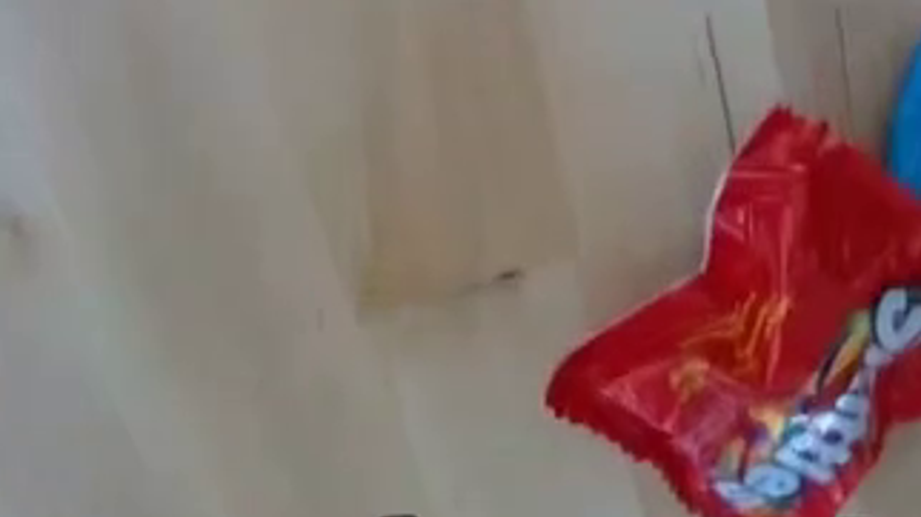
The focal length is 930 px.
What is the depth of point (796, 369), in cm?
16.3
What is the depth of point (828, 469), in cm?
17.6
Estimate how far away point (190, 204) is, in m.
0.169
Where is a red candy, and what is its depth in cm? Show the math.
Pixel: (785, 389)
Edge pixels: (675, 492), (916, 201)
Size in pixels = sqrt((916 - 675)^2 + (492 - 201)^2) = 378 px
Physical size: about 7.0 cm
Depth = focal length * physical size / size in pixels = 930 * 7.0 / 378 = 17.2 cm
